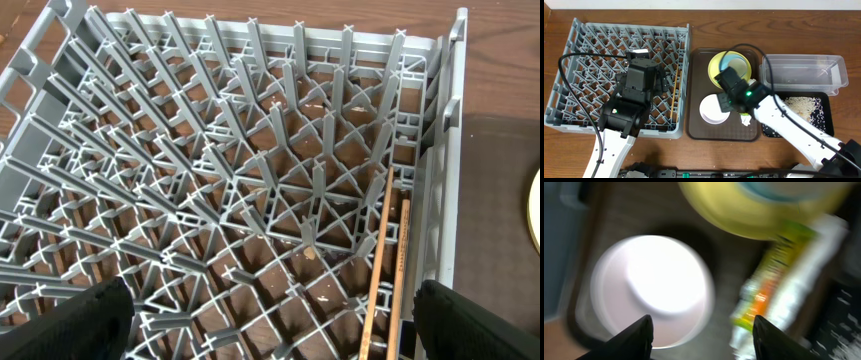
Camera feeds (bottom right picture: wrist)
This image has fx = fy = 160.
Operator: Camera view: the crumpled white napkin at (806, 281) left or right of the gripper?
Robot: Right.
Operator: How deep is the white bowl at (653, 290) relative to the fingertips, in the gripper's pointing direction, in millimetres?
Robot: Around 107 mm to go.
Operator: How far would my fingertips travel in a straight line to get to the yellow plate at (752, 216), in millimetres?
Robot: Looks like 149 mm.
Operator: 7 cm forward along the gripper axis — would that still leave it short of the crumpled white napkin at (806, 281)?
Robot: Yes.
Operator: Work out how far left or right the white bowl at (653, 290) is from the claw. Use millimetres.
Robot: About 62 mm left.
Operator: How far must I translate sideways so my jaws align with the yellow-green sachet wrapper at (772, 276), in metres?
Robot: 0.079 m right, more or less.
